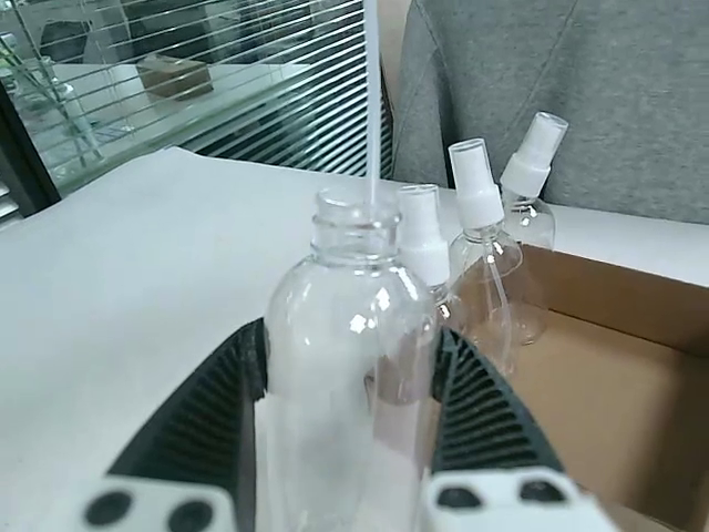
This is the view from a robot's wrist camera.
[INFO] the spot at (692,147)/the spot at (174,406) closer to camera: the spot at (174,406)
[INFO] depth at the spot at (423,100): 49.7 cm
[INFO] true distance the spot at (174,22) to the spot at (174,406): 84.1 cm
